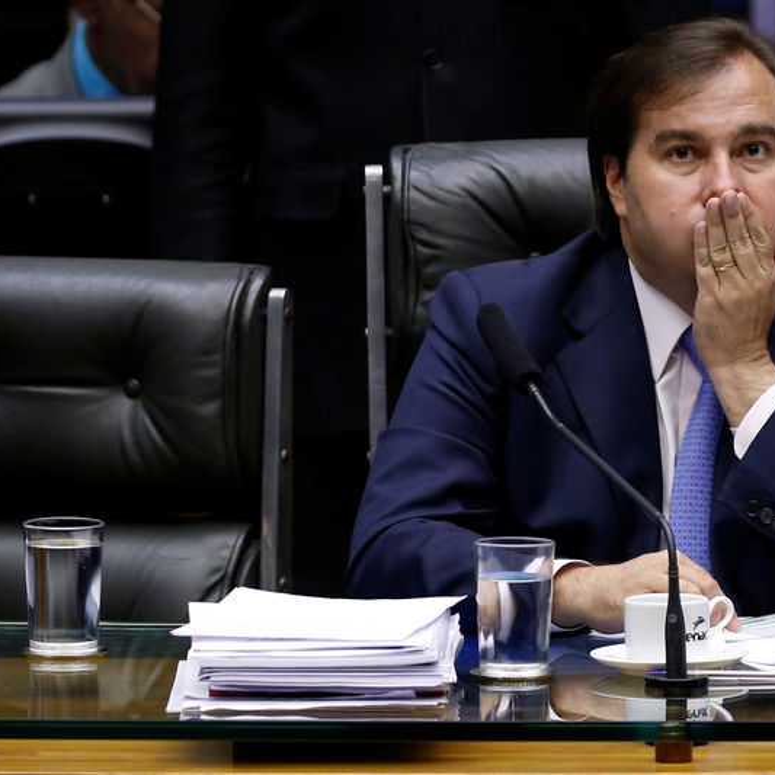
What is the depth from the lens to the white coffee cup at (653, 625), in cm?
736.2
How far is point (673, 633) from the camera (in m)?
7.461
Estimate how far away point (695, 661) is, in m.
7.350
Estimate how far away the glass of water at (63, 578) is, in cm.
748.4
